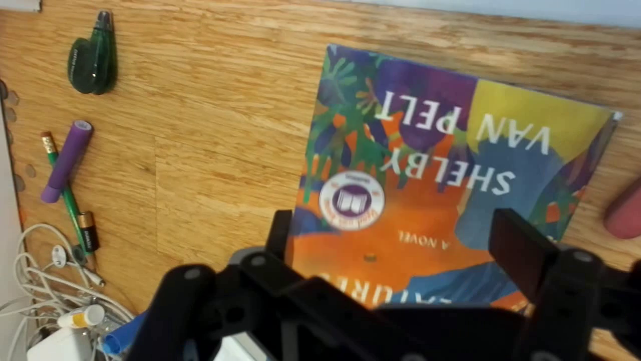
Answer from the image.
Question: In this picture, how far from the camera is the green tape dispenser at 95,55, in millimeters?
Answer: 355 mm

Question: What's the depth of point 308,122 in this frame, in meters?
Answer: 0.299 m

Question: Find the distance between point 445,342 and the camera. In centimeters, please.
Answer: 8.4 cm

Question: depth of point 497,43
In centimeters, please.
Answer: 23.2 cm

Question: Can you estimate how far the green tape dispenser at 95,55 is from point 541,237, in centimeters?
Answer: 39.9 cm

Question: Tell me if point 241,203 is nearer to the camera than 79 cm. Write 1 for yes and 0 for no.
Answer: 1

